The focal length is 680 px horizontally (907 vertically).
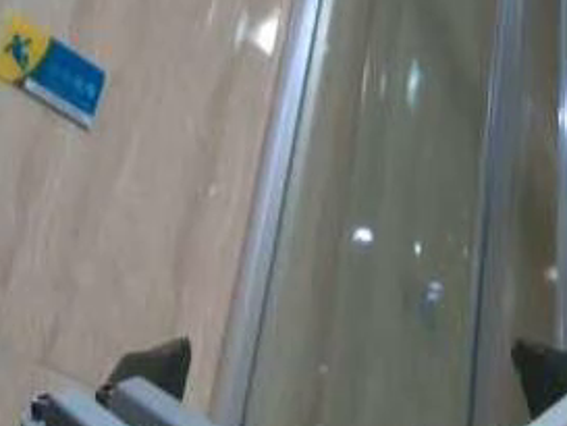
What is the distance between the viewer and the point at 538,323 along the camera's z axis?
0.559 meters

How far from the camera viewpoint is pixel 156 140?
878 mm

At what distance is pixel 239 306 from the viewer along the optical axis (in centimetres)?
89.1

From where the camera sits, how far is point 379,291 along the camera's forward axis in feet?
2.644

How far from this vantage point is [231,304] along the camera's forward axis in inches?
35.43

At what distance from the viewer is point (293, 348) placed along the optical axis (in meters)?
0.855

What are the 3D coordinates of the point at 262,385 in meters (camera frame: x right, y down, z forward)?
(-0.024, 0.157, 0.846)

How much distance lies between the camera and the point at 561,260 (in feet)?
1.821

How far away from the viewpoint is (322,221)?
0.917m

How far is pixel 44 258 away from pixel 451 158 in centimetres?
45.8

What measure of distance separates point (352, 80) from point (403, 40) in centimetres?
9.7

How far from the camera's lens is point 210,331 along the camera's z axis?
88.1 cm

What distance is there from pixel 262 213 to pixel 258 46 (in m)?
0.191

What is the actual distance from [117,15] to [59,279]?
0.264 metres

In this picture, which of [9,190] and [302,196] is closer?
[9,190]

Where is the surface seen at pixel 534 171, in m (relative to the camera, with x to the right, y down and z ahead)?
(0.225, -0.028, 0.595)

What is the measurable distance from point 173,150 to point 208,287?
0.141 metres

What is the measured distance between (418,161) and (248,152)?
0.875 ft

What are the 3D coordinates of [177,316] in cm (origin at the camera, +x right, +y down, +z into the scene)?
(-13.1, 9.6, 86.0)
